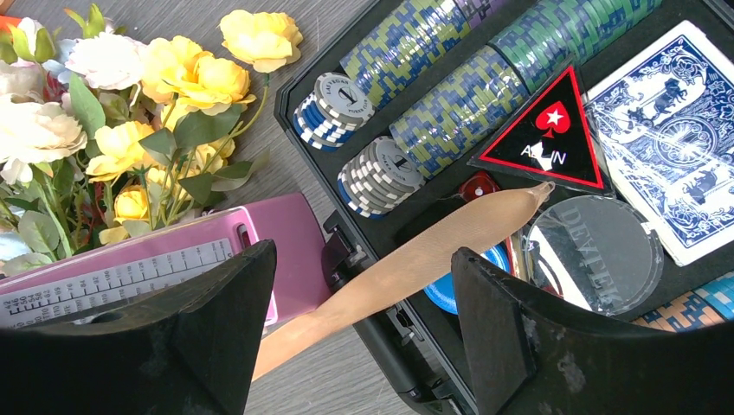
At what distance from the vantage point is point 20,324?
141 millimetres

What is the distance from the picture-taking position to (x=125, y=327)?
0.062 metres

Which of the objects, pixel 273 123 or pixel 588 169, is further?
pixel 273 123

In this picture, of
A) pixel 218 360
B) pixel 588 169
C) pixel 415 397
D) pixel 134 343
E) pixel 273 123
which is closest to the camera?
pixel 134 343

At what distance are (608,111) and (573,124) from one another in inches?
0.72

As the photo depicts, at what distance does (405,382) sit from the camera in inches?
9.90

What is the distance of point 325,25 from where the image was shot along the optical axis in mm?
289

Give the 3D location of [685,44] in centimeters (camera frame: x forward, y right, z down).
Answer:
(16.5, 14.1, -7.3)

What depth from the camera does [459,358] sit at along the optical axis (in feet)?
0.690

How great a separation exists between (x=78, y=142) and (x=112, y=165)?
4.2cm

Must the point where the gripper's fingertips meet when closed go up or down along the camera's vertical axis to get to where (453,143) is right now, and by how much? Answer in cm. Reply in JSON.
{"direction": "up", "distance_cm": 5.1}

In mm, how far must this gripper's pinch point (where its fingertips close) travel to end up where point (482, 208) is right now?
68

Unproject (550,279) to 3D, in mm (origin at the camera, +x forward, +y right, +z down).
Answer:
(186, 91, 35)

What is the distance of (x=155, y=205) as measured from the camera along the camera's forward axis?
308mm

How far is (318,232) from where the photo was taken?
0.958ft

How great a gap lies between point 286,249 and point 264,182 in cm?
8.2

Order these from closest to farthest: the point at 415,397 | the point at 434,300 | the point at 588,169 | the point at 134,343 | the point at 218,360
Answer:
1. the point at 134,343
2. the point at 218,360
3. the point at 588,169
4. the point at 434,300
5. the point at 415,397

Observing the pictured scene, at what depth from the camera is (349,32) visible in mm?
227

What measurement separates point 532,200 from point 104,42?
0.336 m

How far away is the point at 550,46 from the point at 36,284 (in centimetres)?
24.6

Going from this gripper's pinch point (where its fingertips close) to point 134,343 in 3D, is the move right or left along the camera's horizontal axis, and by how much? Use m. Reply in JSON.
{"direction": "left", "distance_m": 0.035}

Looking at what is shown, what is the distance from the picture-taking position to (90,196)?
1.065ft

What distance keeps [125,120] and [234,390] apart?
293 millimetres

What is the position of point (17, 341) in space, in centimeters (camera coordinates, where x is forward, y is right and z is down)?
(4.3, -4.1, 1.5)

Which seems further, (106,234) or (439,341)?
(106,234)

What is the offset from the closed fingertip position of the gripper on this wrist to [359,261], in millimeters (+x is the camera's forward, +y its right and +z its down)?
(128, -4, 22)

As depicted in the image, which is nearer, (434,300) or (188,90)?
(434,300)
